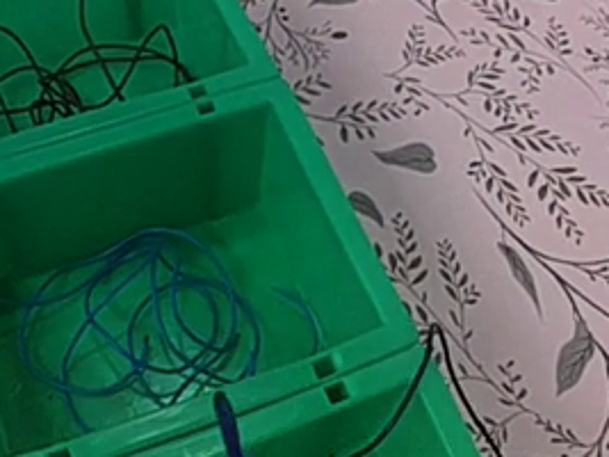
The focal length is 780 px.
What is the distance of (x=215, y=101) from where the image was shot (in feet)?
0.974

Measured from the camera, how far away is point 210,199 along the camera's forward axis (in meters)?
0.340

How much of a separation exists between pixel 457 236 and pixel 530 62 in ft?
0.430

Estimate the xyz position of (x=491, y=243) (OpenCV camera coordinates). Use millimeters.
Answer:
(91, 8, 371)

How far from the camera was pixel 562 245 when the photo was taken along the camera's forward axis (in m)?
0.374

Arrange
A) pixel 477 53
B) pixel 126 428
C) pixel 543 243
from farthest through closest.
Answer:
pixel 477 53, pixel 543 243, pixel 126 428

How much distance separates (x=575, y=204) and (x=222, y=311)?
0.622 ft

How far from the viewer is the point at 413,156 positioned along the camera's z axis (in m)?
0.392

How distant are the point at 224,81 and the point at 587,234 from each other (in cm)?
20.1

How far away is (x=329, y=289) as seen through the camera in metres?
0.306

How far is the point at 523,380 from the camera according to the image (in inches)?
13.26

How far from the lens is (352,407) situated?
247mm

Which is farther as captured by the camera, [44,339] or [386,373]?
[44,339]

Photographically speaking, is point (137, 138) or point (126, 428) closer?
point (126, 428)

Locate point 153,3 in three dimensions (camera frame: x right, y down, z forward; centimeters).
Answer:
(-7.6, -11.4, 38.0)

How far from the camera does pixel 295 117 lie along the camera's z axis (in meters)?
0.295

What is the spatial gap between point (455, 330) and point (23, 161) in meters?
0.199

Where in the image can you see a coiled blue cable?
[149, 323]
